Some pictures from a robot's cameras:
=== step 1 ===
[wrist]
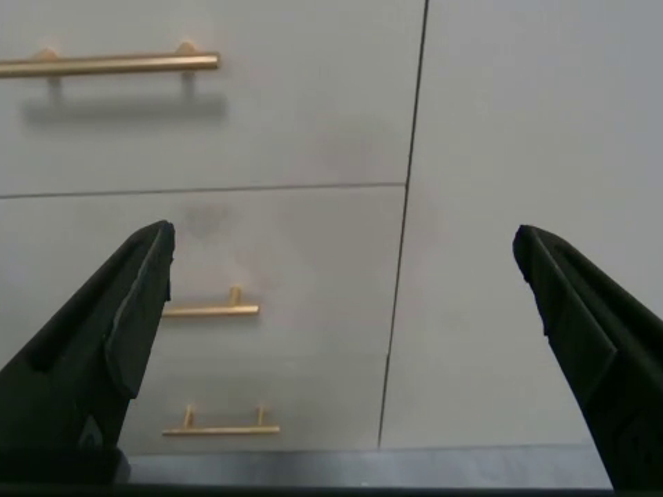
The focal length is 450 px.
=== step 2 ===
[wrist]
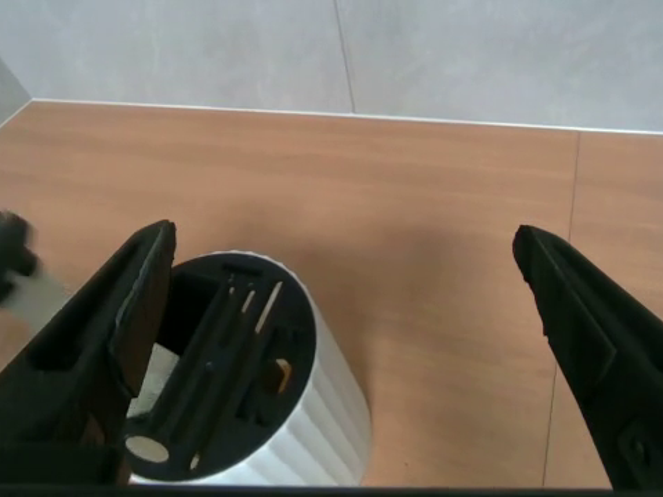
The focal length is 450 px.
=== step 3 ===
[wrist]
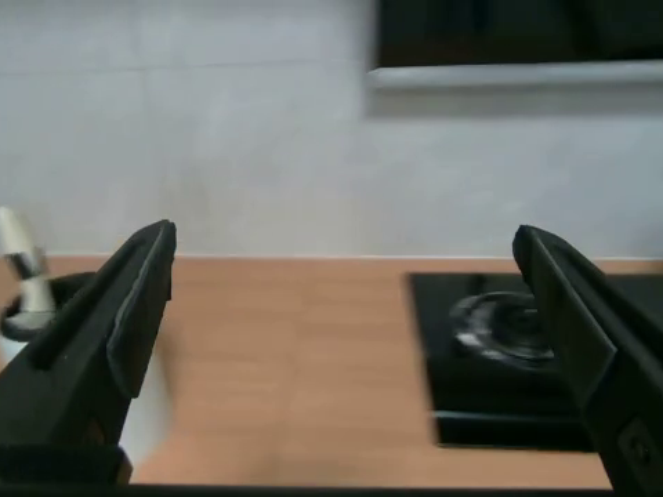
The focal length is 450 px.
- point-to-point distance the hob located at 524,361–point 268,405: 382 millimetres
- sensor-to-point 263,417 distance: 579 millimetres
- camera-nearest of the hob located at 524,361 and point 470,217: the hob located at 524,361
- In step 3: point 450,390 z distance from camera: 632 millimetres
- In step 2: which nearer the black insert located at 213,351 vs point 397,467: the black insert located at 213,351
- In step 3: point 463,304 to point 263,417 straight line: 421 millimetres
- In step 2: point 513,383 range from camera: 441 millimetres
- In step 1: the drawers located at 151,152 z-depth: 330 millimetres
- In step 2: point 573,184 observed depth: 577 millimetres
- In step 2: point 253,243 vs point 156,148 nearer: point 253,243
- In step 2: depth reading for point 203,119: 825 millimetres
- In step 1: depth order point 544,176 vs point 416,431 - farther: point 416,431
